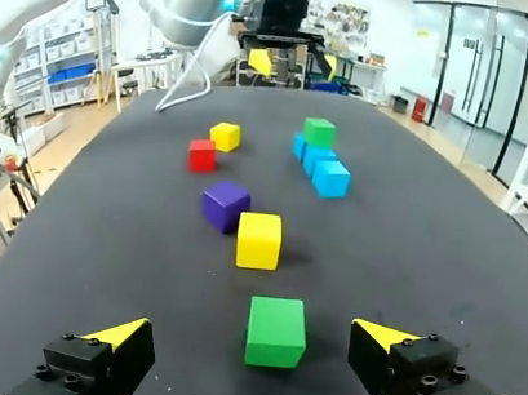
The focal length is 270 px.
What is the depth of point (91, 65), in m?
3.12
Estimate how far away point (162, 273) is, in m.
0.19
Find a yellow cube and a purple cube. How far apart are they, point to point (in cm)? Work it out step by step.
Yellow cube: at (260, 230), depth ≈ 19.1 cm
Purple cube: at (225, 199), depth ≈ 21.9 cm
Offset in the image plane ≈ 3.8 cm
Depth offset = 21.9 - 19.1 = 2.8 cm
Distance = √(offset in the image plane² + depth offset²) = √(3.8² + 2.8²) = 4.7 cm
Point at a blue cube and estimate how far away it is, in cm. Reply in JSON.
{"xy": [332, 178], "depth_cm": 27.7}
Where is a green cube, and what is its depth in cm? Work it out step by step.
Position in the image: (276, 318)
Edge pixels: (248, 330), (305, 335)
Size in the image = √((305 - 248)² + (335 - 330)²) = 57 px
Physical size ≈ 2.9 cm
Depth = focal length · physical size / size in the image = 270 · 2.9 / 57 = 13.7 cm
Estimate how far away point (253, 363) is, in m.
0.14
